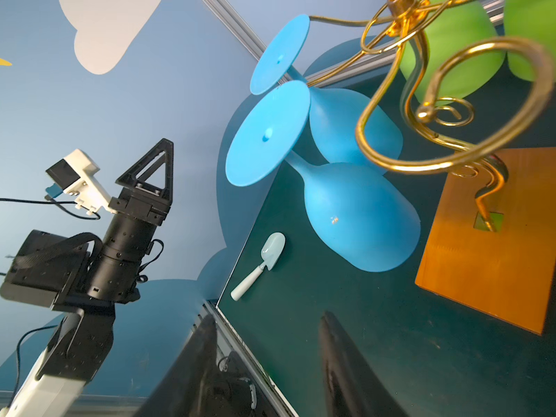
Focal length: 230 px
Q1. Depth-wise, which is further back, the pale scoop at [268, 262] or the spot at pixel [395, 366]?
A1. The pale scoop at [268, 262]

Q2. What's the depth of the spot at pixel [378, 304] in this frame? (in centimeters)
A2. 39.9 cm

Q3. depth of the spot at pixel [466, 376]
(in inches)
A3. 12.0 in

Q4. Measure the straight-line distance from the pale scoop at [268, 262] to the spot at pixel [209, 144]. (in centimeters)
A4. 36.5 cm

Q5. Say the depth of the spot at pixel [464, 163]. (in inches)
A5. 3.2 in

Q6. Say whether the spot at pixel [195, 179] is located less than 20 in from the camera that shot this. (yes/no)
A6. No

